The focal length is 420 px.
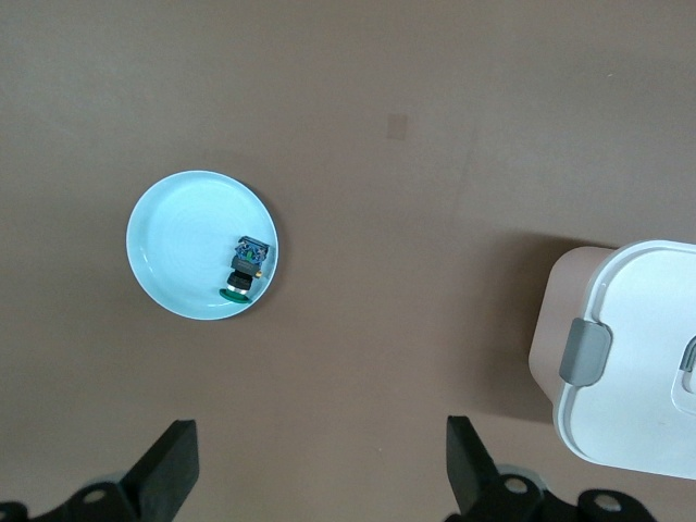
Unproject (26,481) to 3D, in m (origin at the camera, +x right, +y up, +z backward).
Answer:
(-0.455, -0.302, -0.588)

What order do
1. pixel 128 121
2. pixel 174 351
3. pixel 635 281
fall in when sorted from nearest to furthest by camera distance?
pixel 635 281 → pixel 128 121 → pixel 174 351

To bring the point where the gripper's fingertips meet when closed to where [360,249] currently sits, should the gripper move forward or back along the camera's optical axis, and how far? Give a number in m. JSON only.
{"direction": "forward", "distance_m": 0.369}

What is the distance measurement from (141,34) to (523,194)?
0.490m

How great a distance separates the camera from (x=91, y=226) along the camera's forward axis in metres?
0.521

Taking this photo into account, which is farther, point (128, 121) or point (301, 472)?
point (301, 472)

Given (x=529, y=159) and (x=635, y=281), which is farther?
(x=529, y=159)

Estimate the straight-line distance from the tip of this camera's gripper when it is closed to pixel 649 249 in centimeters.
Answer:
37.1

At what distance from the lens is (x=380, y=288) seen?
0.543 metres

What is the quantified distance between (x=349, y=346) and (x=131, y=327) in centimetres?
28.7

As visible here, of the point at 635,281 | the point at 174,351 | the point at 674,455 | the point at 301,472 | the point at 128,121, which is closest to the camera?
the point at 635,281

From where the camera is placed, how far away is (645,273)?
0.389m

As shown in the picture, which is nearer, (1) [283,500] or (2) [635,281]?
(2) [635,281]

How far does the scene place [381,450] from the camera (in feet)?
1.934

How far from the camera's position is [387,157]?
51.1 centimetres

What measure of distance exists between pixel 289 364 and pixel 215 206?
0.743ft

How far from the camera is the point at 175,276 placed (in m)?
0.533

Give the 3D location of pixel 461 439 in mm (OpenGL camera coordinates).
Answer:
(34, -54, -130)

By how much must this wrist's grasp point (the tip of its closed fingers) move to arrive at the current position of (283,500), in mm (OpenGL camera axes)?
(-88, -276, -438)

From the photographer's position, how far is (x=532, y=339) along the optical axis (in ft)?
1.841

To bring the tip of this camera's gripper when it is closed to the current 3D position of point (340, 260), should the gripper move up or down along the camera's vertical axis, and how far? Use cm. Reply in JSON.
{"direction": "up", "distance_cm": 6.9}

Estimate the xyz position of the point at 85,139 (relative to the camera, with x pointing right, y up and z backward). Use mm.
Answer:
(-319, 151, -500)

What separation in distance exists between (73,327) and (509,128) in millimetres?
608

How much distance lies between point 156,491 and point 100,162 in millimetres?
498

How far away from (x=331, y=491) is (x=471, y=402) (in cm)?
23.7

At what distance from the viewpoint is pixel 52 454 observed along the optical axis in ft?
1.904

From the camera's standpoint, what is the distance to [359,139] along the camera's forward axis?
0.507 m
